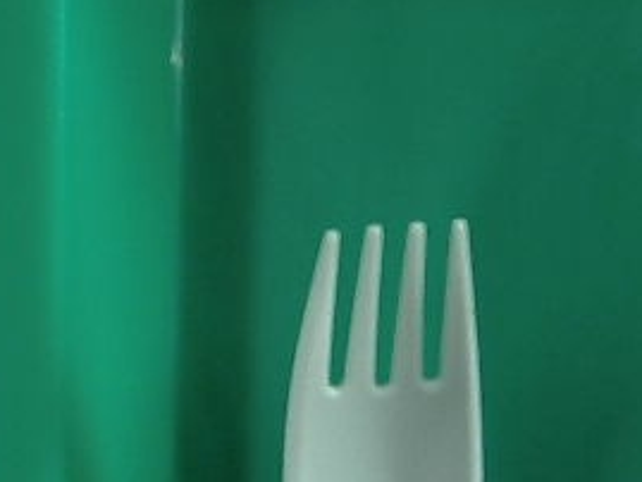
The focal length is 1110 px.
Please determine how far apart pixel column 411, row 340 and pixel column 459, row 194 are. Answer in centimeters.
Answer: about 2.7 cm
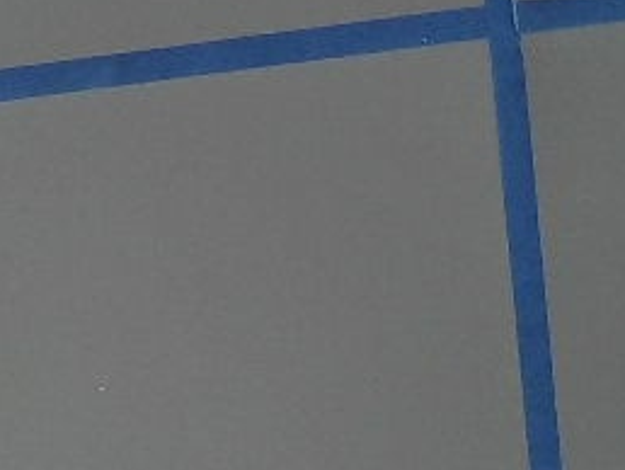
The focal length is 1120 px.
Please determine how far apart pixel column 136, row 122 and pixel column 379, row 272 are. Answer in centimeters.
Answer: about 9.0 cm
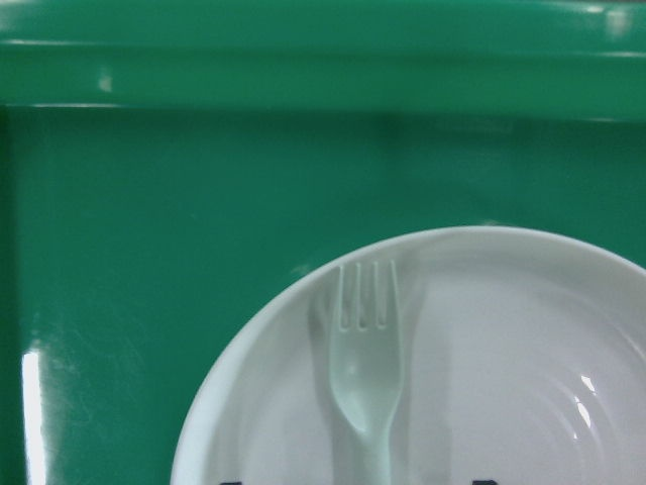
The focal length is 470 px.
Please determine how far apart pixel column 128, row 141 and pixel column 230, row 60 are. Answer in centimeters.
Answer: about 4.7 cm
